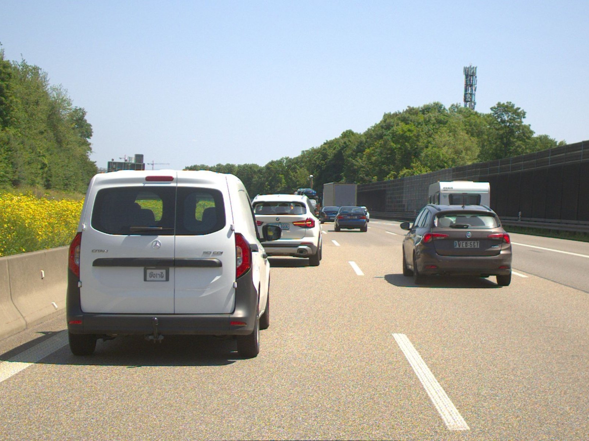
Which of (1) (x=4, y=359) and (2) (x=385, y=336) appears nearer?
(1) (x=4, y=359)

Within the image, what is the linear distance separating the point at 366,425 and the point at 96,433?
1861 mm

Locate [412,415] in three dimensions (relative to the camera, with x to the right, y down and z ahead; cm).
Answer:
(86, 141, 918)

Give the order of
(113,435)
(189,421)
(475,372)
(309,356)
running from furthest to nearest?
(309,356)
(475,372)
(189,421)
(113,435)

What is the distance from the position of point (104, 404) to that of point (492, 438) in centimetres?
303

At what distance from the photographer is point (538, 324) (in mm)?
16116

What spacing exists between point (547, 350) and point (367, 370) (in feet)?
8.41

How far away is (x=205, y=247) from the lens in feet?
35.2

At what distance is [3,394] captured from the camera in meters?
10.0

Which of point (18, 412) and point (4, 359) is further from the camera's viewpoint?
point (4, 359)

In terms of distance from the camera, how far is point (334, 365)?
11.9 m

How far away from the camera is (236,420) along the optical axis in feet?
29.2

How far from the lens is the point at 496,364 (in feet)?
39.3

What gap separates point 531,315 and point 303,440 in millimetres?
9802

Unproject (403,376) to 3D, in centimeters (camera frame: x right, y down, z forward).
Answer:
(96, 138, 1117)

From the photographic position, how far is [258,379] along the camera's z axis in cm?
1100

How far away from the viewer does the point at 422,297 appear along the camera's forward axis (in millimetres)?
20631

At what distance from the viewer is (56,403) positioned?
959 centimetres

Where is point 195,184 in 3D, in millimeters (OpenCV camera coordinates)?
(-857, -312, 10920)

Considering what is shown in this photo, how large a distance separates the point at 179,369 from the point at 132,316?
3.55 feet

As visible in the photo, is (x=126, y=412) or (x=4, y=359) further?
(x=4, y=359)

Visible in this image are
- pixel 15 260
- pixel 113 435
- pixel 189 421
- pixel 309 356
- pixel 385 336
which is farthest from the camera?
pixel 15 260

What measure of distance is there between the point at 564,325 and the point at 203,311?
689cm
